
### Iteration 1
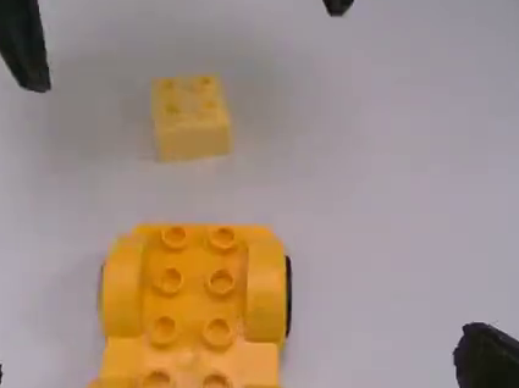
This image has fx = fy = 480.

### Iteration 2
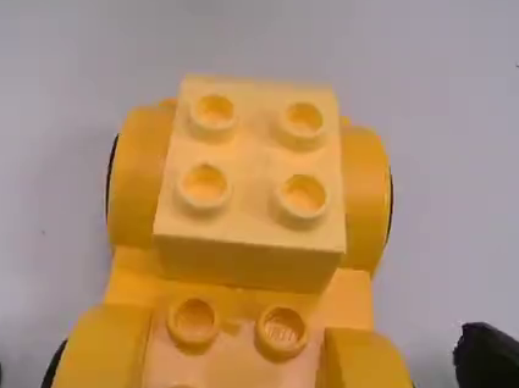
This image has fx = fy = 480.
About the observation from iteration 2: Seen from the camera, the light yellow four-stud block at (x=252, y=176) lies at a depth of 87 mm.
